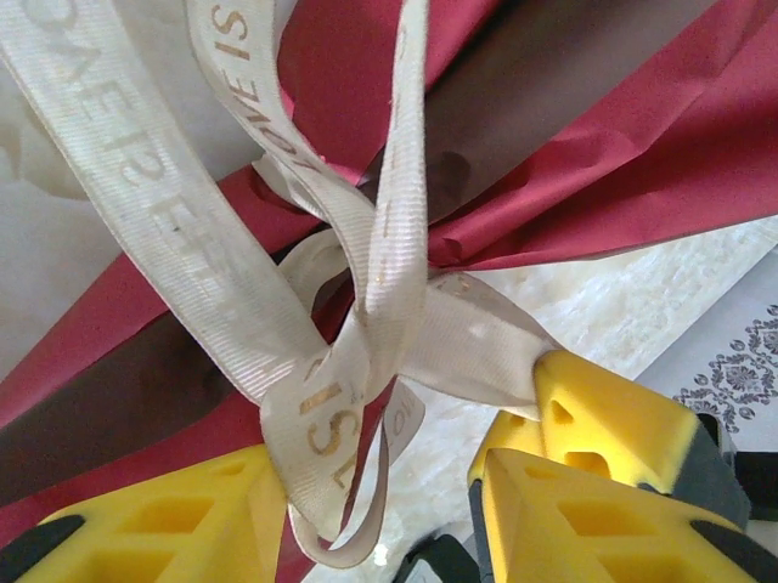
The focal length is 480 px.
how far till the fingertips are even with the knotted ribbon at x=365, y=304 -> 0.9 centimeters
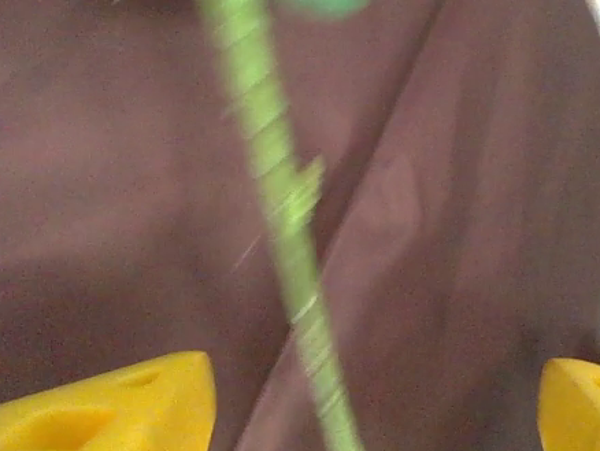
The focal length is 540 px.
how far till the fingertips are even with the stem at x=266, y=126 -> 8.9 centimeters
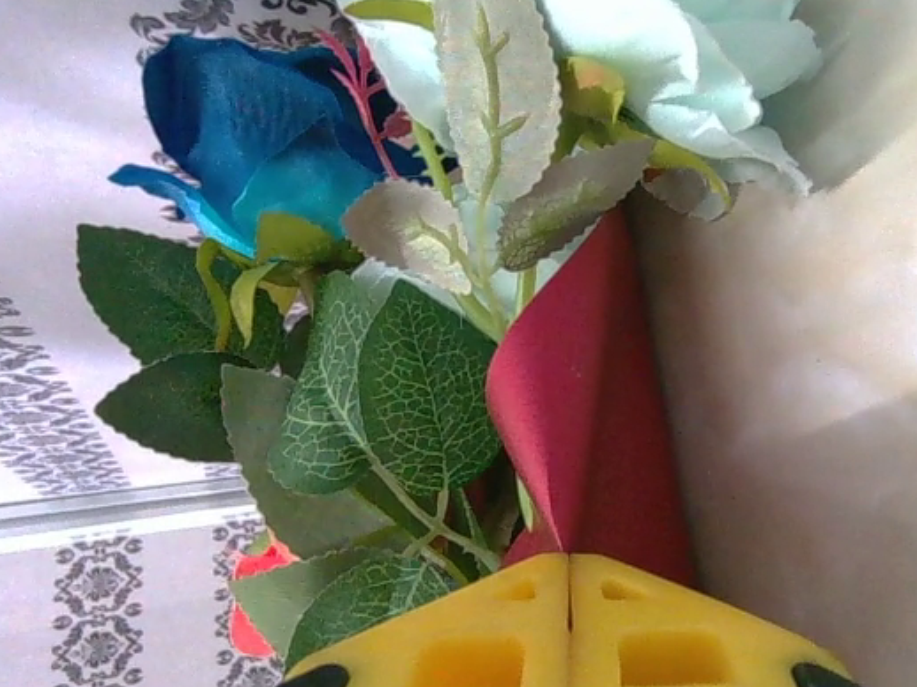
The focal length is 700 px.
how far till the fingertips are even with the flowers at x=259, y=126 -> 7.0 centimeters
